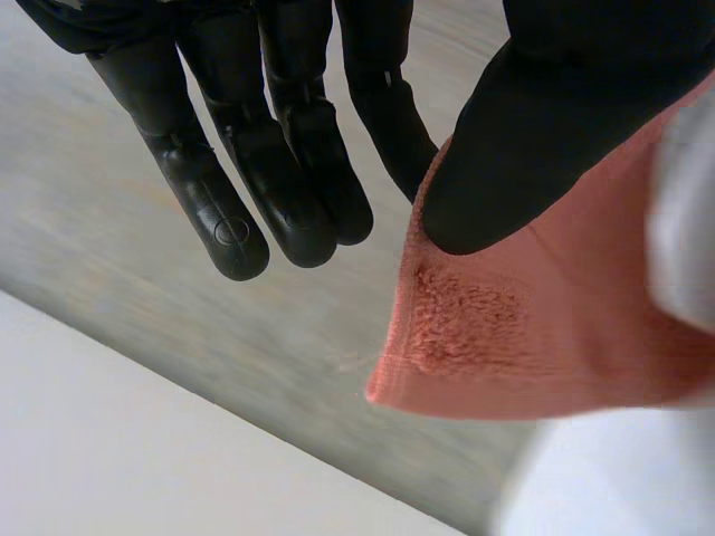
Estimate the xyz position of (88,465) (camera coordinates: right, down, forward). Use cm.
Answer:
(-27.9, 20.0, 44.9)

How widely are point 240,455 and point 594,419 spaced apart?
0.406m

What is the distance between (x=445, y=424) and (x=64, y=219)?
1.926ft

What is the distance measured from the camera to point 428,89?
0.546 meters

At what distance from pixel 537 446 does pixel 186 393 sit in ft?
1.511

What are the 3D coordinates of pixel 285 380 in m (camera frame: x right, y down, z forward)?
(-0.098, 0.145, 0.587)

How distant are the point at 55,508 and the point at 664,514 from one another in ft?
1.685

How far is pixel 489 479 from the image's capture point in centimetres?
57.1

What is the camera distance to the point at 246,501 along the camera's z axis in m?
0.480

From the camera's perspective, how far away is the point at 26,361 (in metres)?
0.528

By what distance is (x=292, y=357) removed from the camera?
1.916 ft

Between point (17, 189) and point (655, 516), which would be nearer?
point (655, 516)

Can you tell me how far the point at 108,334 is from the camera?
60.4cm

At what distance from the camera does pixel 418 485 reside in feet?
1.903

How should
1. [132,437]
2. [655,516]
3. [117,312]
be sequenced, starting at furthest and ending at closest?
[117,312] > [132,437] > [655,516]

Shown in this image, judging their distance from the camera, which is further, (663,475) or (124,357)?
(124,357)

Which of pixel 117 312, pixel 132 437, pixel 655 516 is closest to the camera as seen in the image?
pixel 655 516

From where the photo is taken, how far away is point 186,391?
585mm

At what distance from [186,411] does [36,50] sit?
1.718 feet

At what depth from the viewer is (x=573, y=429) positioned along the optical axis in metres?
0.489

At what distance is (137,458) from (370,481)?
290 millimetres

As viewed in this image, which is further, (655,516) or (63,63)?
(63,63)

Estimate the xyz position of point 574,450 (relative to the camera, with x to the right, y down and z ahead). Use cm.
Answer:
(23.3, 19.3, 46.9)
